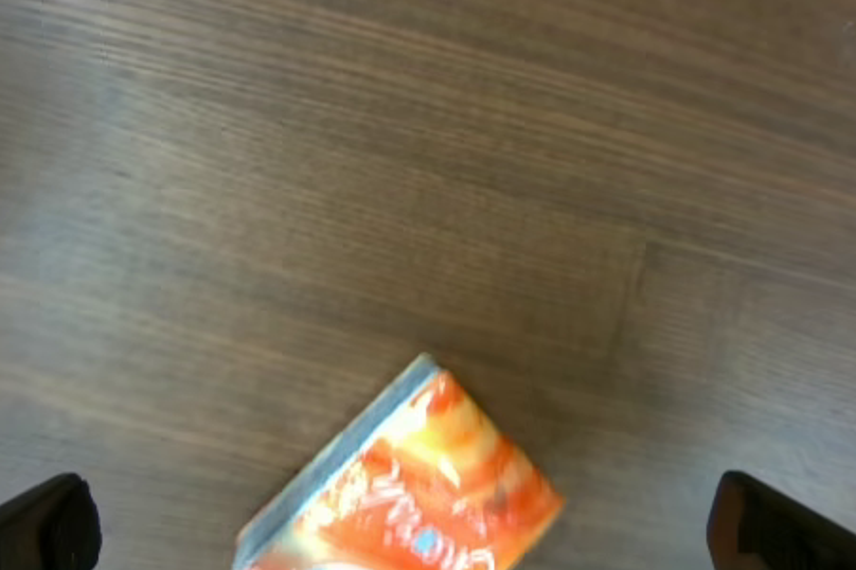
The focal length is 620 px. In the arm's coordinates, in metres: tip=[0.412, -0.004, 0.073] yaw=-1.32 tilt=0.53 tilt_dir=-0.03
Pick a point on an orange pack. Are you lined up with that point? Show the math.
Orange pack: pixel (406, 521)
Where the gripper would land: (364, 437)
Error right in the picture: about 0.010 m
Error up in the picture: about -0.020 m
Picture right, in the arm's axes = (cos(yaw), sin(yaw)) = (cos(-1.32), sin(-1.32)) = (0.248, -0.969)
Picture up, in the arm's axes = (-sin(yaw), cos(yaw)) = (0.969, 0.248)
Move = error right * picture right + error up * picture up = 0.010 * (0.248, -0.969) + (-0.020) * (0.969, 0.248) = (-0.017, -0.015) m
New position = tip + move = (0.412, -0.004) + (-0.017, -0.015) = (0.395, -0.019) m
Length of the move = sqrt((-0.017)^2 + (-0.015)^2) = 0.023 m
Lined up (within 0.02 m)? 0.023 >= 0.02, so no
